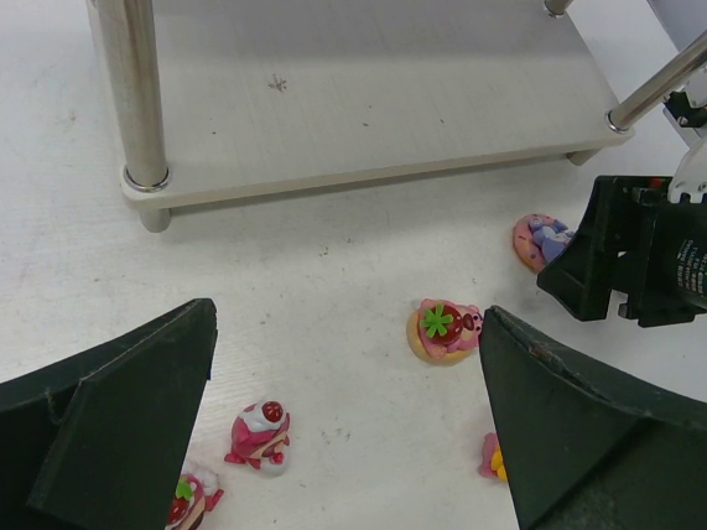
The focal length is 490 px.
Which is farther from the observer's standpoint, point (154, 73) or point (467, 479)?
point (467, 479)

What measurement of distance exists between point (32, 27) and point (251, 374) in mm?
356

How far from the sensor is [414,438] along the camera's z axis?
381 mm

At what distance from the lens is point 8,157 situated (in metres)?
0.374

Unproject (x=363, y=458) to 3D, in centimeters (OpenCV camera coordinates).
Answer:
(0.7, 14.5, 36.5)

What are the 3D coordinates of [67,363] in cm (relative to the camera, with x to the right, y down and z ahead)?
(-5.6, 1.9, 9.6)

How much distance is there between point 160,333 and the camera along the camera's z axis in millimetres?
113

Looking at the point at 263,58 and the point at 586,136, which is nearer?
the point at 263,58

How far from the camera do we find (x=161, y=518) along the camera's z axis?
11.3 centimetres

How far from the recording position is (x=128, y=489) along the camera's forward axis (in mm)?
97

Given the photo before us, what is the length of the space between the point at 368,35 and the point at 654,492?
0.452 meters

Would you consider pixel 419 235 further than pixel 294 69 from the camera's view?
Yes

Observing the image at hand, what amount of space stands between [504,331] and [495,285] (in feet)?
1.141

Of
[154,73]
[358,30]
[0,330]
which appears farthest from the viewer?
[358,30]

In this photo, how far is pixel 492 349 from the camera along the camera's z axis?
5.33 inches

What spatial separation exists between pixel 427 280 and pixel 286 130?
178mm

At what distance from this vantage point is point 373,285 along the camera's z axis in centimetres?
42.1

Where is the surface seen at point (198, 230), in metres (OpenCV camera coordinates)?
(-0.125, -0.028, 0.395)

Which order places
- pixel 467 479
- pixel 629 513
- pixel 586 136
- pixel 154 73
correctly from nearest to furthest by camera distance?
pixel 629 513
pixel 154 73
pixel 467 479
pixel 586 136

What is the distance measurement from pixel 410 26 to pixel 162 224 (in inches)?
11.69

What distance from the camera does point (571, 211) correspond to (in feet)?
1.716

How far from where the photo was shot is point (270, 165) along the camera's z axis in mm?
363

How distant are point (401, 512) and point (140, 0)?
1.162 ft
